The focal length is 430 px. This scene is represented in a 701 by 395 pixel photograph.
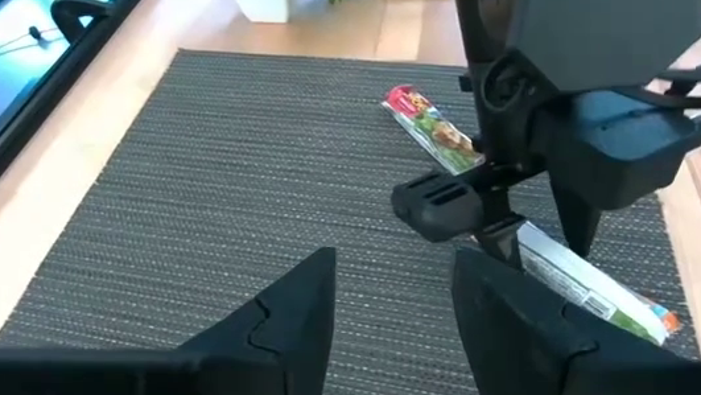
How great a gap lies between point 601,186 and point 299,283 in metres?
0.18

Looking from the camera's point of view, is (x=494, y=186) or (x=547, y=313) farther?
(x=494, y=186)

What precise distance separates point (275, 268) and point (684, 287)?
0.981ft

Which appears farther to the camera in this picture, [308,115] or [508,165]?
[308,115]

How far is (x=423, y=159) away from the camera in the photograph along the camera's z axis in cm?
39.1

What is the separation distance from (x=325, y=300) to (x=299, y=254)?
0.26 m

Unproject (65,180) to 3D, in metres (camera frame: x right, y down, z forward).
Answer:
(-0.272, -0.016, 0.398)

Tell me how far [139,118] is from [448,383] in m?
0.39

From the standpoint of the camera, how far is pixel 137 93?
1.515ft

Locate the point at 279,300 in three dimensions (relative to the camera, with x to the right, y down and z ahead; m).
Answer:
(-0.012, 0.018, 0.074)

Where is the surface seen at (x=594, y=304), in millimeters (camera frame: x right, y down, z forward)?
(166, 72, 293)

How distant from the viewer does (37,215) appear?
14.82 inches

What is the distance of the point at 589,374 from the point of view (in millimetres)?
54

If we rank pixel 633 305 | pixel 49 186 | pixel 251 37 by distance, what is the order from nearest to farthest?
pixel 633 305, pixel 49 186, pixel 251 37

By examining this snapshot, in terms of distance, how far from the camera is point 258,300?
0.07 metres

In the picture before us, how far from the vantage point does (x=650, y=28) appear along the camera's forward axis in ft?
0.53

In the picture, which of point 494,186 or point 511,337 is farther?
point 494,186

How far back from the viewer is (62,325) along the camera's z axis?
1.035 feet

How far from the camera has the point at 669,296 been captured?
0.31 metres

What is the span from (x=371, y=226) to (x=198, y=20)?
0.37 metres

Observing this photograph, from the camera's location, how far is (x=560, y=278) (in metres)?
0.30

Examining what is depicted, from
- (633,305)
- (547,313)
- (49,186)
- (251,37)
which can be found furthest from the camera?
(251,37)

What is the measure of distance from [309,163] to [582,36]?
0.27m
